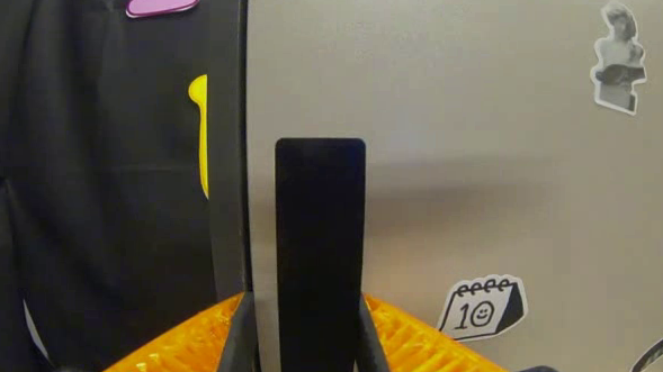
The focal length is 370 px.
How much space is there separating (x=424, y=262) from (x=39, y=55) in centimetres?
88.0

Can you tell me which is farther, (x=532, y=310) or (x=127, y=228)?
(x=127, y=228)

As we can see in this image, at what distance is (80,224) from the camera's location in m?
0.649

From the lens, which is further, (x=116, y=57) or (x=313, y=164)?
(x=116, y=57)

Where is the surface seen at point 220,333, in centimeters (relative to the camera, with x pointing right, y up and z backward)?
(-4.0, -6.4, -11.9)

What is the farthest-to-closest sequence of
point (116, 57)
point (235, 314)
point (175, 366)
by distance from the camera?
point (116, 57) → point (235, 314) → point (175, 366)

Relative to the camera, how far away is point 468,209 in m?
0.152

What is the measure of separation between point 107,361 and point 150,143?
2.277ft

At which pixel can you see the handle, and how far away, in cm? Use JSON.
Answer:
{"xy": [319, 275], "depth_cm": 15.0}

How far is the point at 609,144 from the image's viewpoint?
137 mm

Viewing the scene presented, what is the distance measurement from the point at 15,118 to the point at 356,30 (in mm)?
842

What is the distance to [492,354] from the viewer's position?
0.160 meters

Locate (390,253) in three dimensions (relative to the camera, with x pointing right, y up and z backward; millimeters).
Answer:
(26, -35, -157)

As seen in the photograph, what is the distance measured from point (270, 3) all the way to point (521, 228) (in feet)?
0.551

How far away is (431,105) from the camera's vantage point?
5.75 inches

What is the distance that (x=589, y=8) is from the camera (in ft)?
0.416

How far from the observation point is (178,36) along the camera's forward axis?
1.961 ft

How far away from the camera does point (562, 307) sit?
15.6 cm
